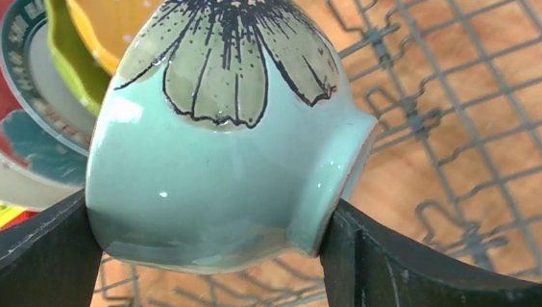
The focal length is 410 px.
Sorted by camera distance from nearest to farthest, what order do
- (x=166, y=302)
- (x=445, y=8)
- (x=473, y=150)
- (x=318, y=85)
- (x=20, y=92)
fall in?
1. (x=318, y=85)
2. (x=20, y=92)
3. (x=473, y=150)
4. (x=445, y=8)
5. (x=166, y=302)

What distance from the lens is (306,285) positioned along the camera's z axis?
382 mm

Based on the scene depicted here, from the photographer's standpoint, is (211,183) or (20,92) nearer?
(211,183)

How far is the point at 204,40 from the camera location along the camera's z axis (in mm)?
108

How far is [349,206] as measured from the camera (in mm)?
122

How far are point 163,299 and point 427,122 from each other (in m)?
0.318

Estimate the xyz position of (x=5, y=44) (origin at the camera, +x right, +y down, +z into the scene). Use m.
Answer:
(-0.209, -0.086, 0.301)

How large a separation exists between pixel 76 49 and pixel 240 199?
0.242m

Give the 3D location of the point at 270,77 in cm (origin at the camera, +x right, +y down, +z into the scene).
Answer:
(0.0, -2.0, 11.1)

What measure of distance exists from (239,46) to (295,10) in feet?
0.098

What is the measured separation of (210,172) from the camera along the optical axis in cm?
10.9

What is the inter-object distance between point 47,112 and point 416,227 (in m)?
0.312

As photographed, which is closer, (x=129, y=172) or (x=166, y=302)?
(x=129, y=172)

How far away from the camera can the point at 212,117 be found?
107 mm

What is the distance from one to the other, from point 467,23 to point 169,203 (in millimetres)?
348

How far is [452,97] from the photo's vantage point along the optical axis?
0.354m

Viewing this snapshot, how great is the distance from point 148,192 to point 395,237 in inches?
2.49

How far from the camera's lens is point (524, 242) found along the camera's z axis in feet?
1.062

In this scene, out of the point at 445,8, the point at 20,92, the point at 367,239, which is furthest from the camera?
the point at 445,8

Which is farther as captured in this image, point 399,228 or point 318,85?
point 399,228

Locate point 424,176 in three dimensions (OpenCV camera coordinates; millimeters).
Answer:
(128, 19, 361)

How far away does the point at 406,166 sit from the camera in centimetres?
37.0

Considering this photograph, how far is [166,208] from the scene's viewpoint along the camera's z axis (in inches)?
4.34
